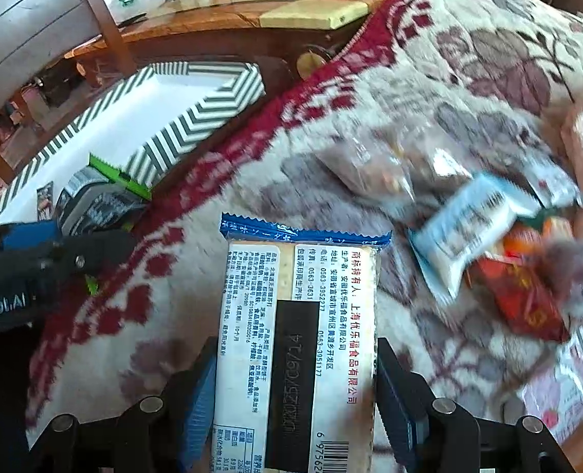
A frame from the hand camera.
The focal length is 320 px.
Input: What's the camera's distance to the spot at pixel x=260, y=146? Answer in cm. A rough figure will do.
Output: That's 28 centimetres.
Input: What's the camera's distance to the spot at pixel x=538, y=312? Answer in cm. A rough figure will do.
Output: That's 13 centimetres.
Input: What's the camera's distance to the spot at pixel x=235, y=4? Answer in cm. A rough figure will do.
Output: That's 66 centimetres.
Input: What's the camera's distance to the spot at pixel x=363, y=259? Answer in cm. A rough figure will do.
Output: That's 11 centimetres.
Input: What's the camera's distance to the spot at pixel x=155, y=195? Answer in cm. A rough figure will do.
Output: That's 27 centimetres.
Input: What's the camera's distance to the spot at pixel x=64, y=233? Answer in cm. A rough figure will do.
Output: That's 13 centimetres.
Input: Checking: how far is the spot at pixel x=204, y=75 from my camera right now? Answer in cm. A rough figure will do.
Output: It's about 35 centimetres away.
